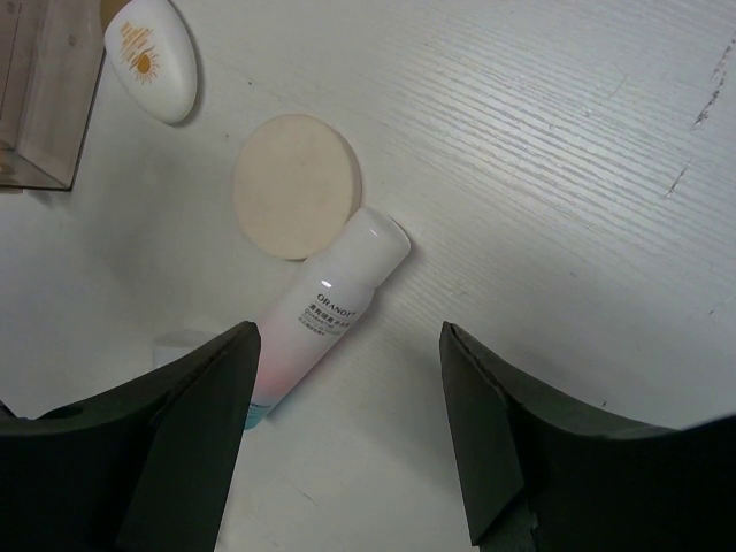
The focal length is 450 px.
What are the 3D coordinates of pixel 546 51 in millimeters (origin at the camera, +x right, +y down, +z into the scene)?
(89, -116, 222)

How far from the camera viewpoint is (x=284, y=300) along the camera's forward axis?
0.251m

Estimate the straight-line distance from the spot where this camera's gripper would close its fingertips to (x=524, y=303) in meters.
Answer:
0.127

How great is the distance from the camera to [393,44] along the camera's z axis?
25.2 centimetres

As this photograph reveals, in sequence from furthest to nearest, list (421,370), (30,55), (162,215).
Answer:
(30,55) → (162,215) → (421,370)

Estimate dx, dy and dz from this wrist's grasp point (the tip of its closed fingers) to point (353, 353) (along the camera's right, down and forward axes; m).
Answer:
(-0.003, 0.028, 0.133)

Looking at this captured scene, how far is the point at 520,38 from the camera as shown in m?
0.226

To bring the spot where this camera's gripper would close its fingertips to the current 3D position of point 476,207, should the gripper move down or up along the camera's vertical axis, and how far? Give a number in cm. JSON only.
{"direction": "up", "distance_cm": 5.7}

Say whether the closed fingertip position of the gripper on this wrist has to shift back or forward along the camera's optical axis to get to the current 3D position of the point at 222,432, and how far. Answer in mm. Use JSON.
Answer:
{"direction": "back", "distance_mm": 36}

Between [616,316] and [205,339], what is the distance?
25.3 cm

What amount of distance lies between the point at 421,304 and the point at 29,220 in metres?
0.364

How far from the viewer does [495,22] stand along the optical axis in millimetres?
230

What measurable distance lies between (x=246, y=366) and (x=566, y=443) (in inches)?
3.92

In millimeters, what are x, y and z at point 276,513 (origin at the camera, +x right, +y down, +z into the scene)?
(-66, 165, 321)

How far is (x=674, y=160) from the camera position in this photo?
207mm

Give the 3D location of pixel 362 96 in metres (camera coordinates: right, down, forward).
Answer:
(-0.003, -0.109, 0.262)

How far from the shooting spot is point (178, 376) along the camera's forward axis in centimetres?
9.7

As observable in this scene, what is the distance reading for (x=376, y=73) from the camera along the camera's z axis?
257mm

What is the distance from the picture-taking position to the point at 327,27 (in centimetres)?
26.6

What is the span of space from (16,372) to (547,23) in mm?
519

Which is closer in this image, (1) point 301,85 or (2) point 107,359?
(1) point 301,85

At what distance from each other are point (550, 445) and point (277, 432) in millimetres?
277

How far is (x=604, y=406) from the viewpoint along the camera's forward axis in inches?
9.03

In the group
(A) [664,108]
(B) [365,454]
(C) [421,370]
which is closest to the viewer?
(A) [664,108]

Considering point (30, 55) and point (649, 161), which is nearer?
point (649, 161)

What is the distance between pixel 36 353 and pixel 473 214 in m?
0.413
